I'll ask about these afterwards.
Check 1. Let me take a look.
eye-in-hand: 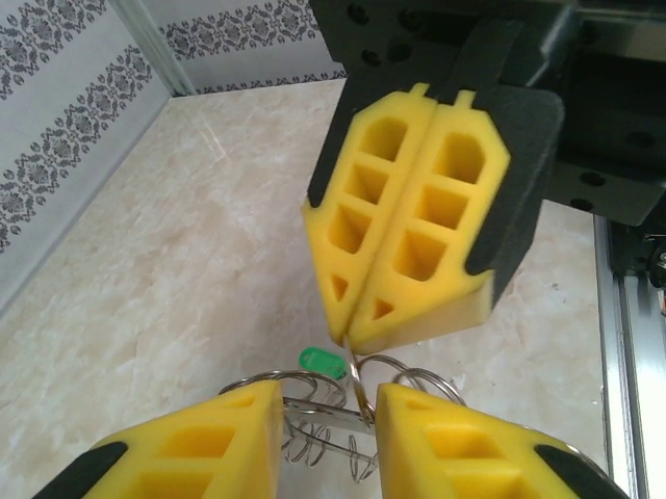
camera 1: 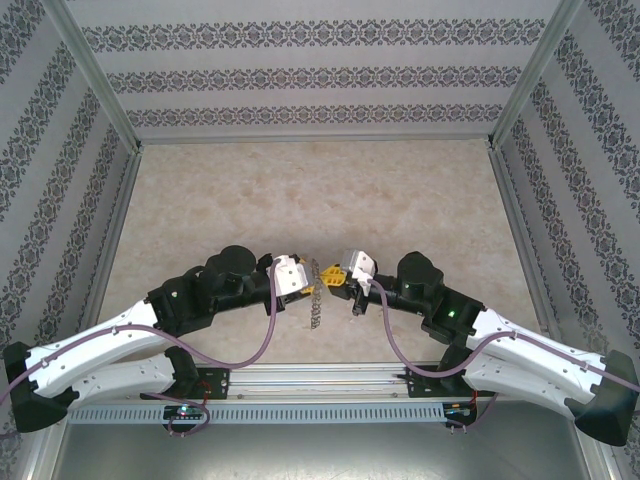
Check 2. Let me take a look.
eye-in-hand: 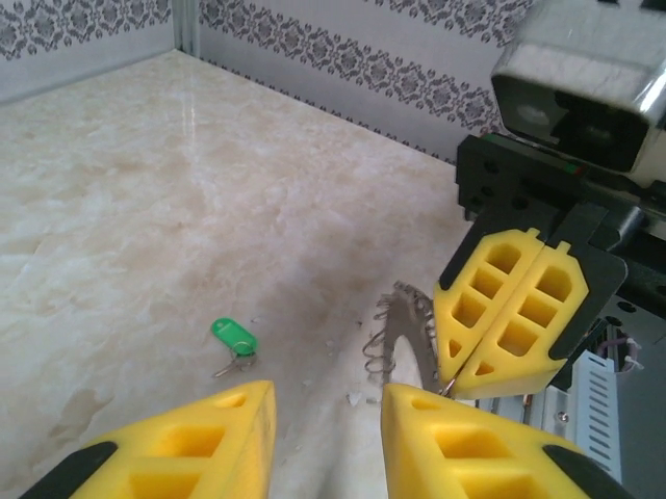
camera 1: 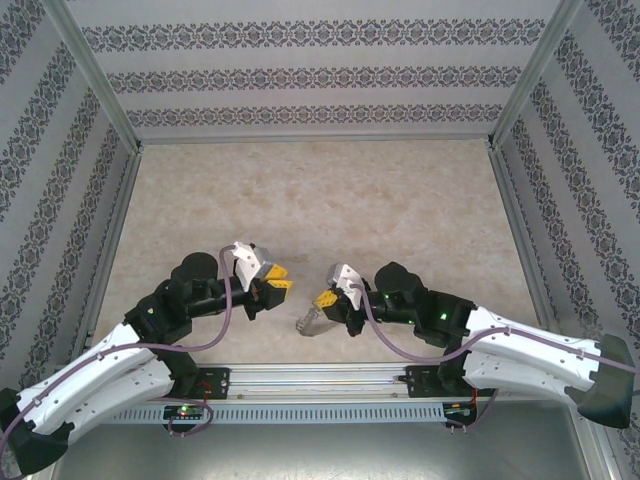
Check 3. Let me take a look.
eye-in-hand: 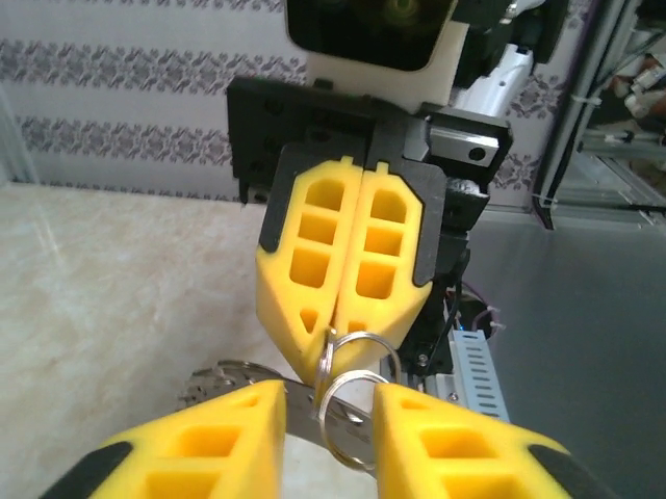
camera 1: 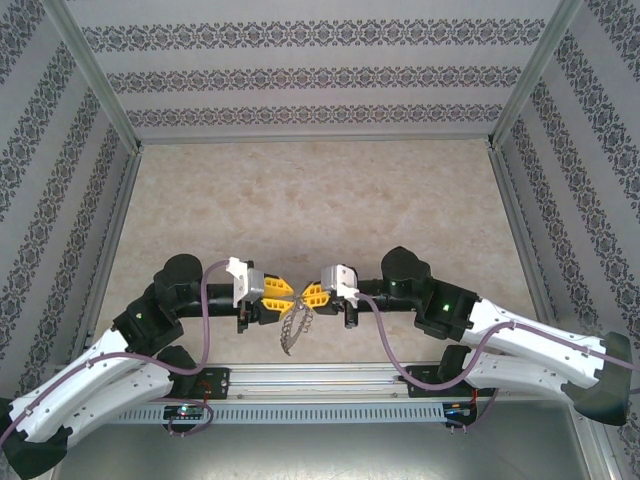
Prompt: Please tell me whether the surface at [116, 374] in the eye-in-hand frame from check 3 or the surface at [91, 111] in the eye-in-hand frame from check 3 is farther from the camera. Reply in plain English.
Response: Probably the surface at [91, 111] in the eye-in-hand frame from check 3.

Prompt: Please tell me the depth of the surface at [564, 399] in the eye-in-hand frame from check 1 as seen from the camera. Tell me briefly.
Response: Around 30.1 cm.

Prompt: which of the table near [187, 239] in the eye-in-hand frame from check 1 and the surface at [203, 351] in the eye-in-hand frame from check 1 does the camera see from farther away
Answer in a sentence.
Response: My answer is the table near [187, 239] in the eye-in-hand frame from check 1.

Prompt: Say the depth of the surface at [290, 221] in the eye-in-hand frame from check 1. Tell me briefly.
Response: Depth: 50.0 cm.

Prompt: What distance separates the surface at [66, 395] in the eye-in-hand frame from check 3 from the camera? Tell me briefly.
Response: Somewhere near 41.1 cm.

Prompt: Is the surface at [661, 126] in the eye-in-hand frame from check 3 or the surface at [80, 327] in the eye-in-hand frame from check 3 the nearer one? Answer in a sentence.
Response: I'd say the surface at [80, 327] in the eye-in-hand frame from check 3.

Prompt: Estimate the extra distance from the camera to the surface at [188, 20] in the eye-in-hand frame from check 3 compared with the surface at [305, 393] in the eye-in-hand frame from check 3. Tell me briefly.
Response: by 53.3 cm

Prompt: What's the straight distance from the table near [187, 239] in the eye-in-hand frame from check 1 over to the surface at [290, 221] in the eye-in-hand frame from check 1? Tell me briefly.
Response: Just about 14.5 cm.

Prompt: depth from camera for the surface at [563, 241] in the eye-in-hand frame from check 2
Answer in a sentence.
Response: It's roughly 14.1 cm from the lens.

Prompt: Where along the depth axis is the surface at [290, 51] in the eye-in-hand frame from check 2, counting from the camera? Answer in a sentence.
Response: The camera is 76.9 cm from the surface at [290, 51] in the eye-in-hand frame from check 2.

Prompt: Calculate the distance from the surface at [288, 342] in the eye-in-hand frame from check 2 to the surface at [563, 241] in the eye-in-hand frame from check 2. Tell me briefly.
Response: 28.2 cm or so.

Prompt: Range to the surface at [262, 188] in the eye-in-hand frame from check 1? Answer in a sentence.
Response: The surface at [262, 188] in the eye-in-hand frame from check 1 sits about 55.4 cm away.

